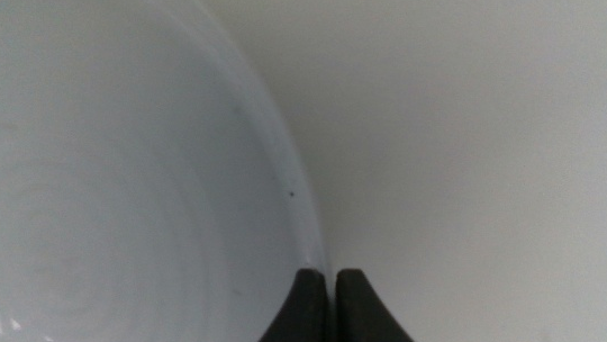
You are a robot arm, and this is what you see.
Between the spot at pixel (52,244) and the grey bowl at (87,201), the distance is 0.02m.
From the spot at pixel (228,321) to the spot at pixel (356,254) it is 0.04m.
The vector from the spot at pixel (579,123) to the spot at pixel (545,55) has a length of 0.02m.
